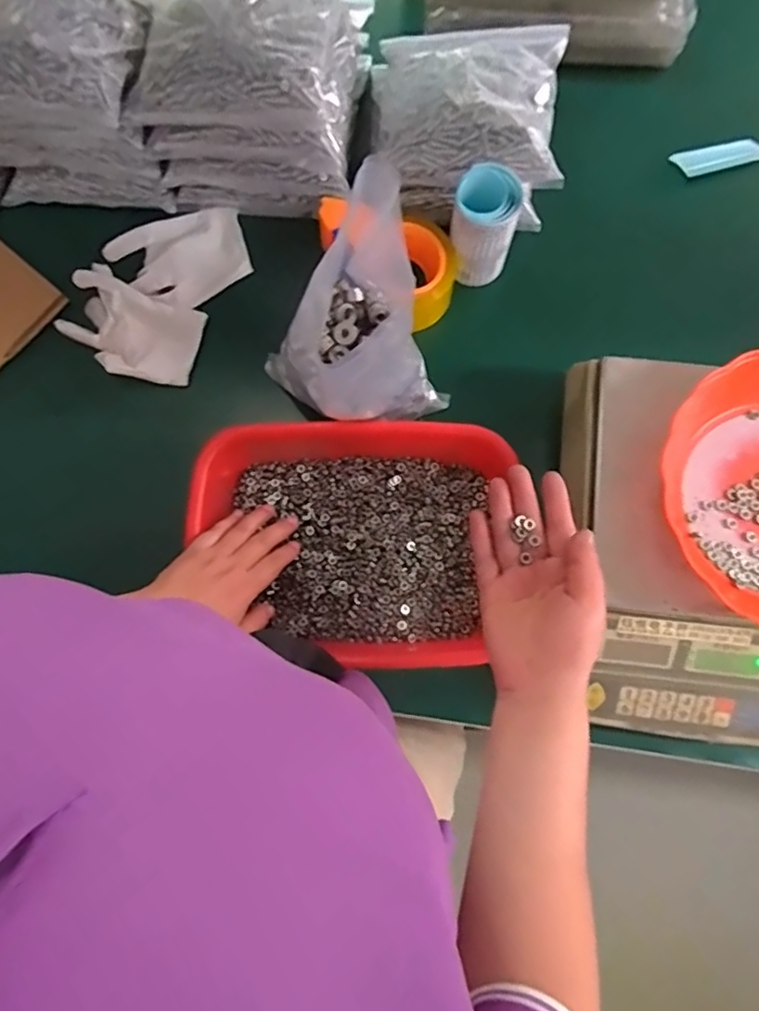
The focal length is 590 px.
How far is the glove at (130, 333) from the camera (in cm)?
60.7
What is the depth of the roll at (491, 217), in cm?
57.5
